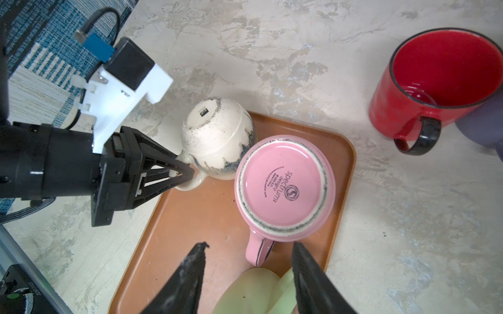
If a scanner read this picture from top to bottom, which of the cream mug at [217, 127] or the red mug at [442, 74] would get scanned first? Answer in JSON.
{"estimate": "the red mug"}
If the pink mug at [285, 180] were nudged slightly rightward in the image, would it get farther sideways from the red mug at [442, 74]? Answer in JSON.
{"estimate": "no"}
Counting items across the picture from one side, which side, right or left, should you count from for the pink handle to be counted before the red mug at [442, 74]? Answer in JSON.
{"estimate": "left"}
